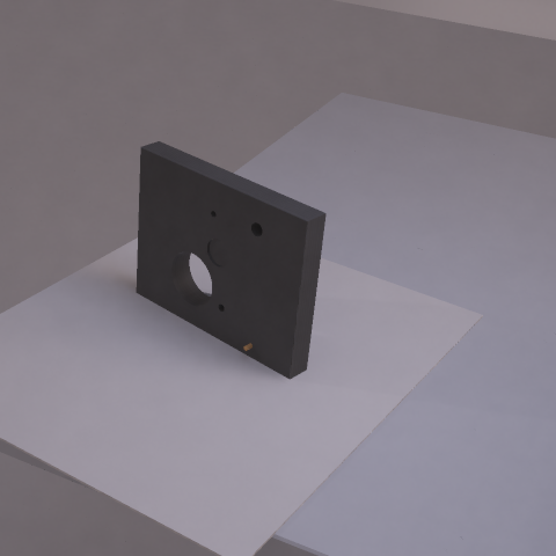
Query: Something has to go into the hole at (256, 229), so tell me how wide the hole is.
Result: 13 mm
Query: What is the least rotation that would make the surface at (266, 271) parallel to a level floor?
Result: 90 deg
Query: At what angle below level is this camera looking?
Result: 29 deg
